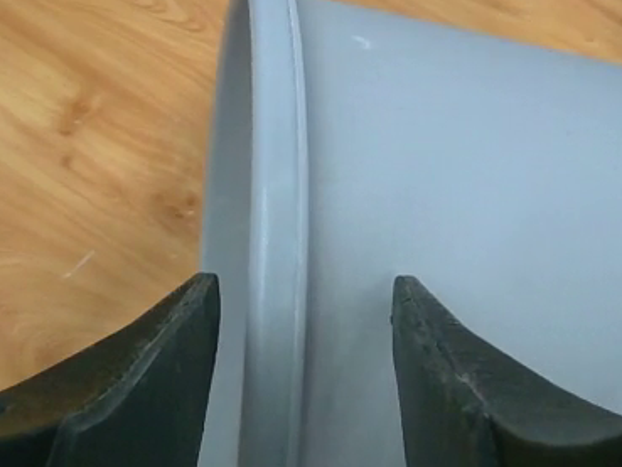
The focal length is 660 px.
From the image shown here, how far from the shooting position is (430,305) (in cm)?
12.2

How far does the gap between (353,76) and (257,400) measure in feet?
0.276

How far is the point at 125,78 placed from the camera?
41.7 cm

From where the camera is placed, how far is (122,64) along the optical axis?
1.378 feet

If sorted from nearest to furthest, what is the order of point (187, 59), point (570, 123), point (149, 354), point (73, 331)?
point (149, 354) < point (570, 123) < point (73, 331) < point (187, 59)

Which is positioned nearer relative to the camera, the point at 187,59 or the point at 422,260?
the point at 422,260

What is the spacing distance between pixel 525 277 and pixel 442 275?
2.2cm

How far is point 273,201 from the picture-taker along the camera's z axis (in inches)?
5.76

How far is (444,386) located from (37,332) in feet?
1.057

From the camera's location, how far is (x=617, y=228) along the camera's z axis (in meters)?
0.172

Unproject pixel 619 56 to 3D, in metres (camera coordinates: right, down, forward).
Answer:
(0.227, -0.130, 0.468)

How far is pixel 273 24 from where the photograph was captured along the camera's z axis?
16.4 centimetres

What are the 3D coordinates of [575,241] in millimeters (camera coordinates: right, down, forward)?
(69, 2, 168)

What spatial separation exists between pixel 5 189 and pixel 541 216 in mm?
322

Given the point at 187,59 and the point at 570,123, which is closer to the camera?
the point at 570,123

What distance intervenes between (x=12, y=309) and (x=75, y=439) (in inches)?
12.85

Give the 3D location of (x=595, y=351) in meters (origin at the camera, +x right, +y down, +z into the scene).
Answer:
(0.072, 0.030, 0.164)

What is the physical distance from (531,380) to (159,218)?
32.6 centimetres

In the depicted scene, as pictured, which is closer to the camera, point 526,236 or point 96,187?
point 526,236

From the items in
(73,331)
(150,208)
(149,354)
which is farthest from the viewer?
(150,208)

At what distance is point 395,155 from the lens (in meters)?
0.164

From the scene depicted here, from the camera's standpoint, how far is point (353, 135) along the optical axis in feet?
0.533

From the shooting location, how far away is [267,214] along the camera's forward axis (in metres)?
0.146
